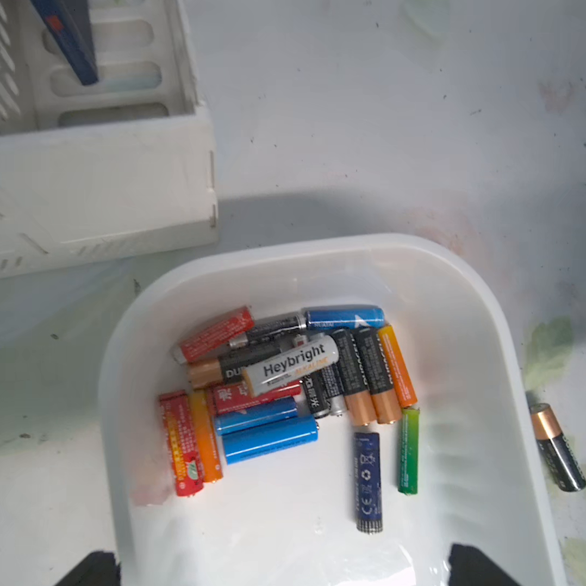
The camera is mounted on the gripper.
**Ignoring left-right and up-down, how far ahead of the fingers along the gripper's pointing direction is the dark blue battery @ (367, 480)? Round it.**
0.08 m or so.

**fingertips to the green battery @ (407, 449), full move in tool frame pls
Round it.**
Measured from the fingertips in the gripper frame, the green battery @ (407, 449) lies 0.07 m right, 0.05 m down and 0.09 m forward.

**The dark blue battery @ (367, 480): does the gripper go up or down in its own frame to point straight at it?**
In the tool frame, pointing straight at the dark blue battery @ (367, 480) requires the gripper to move down.

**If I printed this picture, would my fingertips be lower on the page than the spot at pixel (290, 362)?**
Yes.

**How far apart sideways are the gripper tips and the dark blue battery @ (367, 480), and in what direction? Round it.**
Roughly 0.04 m right.

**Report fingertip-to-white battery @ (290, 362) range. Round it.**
I estimate 0.09 m.

